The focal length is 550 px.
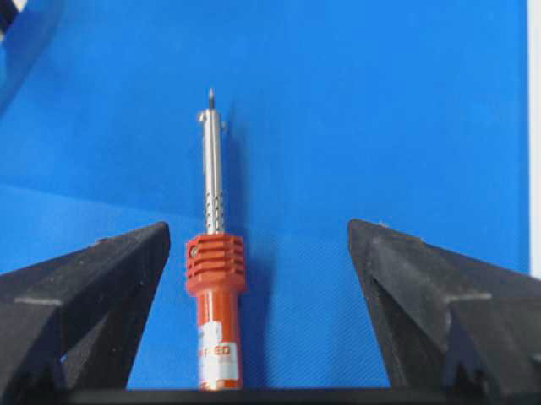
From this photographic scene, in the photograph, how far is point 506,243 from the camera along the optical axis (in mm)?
224

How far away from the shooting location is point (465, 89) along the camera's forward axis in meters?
0.269

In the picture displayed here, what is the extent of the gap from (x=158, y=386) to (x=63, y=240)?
0.079m

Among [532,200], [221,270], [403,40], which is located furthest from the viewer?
[403,40]

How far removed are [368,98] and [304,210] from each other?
0.237 feet

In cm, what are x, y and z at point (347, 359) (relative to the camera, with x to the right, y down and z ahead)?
(3.0, 5.6, 20.4)

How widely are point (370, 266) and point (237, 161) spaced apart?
131mm

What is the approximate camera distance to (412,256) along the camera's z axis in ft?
0.367

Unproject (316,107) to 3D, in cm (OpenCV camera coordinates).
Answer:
(2.4, -5.1, 27.1)

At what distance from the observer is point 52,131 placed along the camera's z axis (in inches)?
10.86

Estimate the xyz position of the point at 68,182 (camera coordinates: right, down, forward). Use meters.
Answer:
(-0.093, -0.013, 0.258)

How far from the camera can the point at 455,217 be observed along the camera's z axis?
0.762 ft

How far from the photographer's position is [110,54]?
30.0cm

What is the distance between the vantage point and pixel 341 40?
0.294 meters

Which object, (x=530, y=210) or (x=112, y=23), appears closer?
(x=530, y=210)

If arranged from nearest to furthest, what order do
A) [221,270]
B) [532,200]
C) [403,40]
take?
[221,270] → [532,200] → [403,40]

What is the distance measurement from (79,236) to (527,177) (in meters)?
0.197

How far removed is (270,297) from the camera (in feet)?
0.719

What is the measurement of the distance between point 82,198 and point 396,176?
0.143m

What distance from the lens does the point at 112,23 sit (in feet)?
1.027

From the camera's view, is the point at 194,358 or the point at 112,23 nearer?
the point at 194,358

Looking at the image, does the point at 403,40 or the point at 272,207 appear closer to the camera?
the point at 272,207

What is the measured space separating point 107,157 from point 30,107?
59 mm
